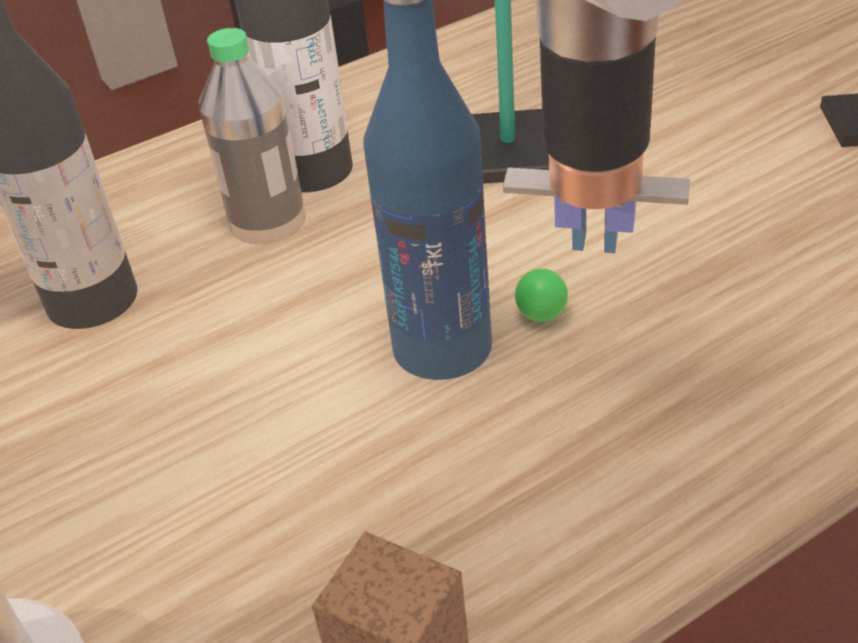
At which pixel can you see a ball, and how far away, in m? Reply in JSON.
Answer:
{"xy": [541, 295], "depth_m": 0.807}

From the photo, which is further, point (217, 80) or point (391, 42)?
point (217, 80)

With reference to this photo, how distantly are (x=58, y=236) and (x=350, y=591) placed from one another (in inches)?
15.41

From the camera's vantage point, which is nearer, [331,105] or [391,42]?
[391,42]

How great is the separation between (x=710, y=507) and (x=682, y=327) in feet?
0.56

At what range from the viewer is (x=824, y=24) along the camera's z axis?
1.14 meters

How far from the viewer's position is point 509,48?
3.064ft

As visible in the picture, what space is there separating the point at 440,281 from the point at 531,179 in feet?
0.32

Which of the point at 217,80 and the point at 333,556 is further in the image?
the point at 217,80

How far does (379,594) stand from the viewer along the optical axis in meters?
0.57

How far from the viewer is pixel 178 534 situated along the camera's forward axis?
0.71 meters

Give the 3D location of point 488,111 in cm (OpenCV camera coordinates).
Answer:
(5.8, -20.6, 106.6)

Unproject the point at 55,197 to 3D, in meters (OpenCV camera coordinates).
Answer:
(-0.272, -0.091, 0.791)

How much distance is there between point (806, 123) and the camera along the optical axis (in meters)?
1.01

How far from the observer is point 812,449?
72.1 centimetres

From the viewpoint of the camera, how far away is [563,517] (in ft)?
2.28

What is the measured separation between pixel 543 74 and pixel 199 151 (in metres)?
0.53

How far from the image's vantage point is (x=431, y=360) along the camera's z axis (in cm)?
78.4
